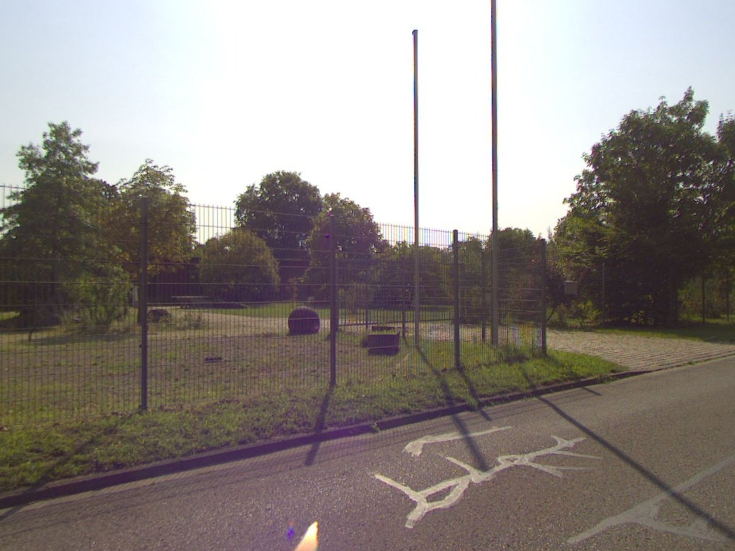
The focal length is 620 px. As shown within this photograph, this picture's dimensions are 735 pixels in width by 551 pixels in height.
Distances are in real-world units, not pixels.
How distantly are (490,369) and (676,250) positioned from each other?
1604 centimetres

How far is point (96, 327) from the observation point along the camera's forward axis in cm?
2127

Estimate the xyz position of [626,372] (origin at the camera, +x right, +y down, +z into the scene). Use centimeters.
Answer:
(411, 149, 1021)

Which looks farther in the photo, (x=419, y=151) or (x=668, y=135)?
(x=668, y=135)

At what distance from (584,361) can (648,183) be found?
63.7 ft

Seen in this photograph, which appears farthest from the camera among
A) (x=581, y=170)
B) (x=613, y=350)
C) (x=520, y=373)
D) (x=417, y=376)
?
(x=581, y=170)

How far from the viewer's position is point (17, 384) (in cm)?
799

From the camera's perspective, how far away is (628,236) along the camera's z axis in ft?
76.0

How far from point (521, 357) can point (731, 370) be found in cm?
350

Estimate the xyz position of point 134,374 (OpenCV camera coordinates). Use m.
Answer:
(-3.61, 1.48, 9.29)

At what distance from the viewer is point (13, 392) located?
24.6 ft

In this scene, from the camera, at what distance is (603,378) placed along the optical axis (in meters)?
9.63

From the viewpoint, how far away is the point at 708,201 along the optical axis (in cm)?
2276

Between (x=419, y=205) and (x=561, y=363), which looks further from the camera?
(x=419, y=205)

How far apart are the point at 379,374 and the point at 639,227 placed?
18.9 metres

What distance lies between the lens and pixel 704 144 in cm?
2598

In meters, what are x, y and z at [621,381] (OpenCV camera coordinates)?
(3.72, 1.51, 9.43)

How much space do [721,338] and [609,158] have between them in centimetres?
1094

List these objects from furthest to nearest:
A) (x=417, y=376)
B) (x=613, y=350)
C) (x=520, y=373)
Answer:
(x=613, y=350) > (x=520, y=373) > (x=417, y=376)

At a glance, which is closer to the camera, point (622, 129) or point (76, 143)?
point (622, 129)

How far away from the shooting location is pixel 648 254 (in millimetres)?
21655

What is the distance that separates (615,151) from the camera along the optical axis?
2460 centimetres

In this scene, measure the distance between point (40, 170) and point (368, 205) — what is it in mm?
26394
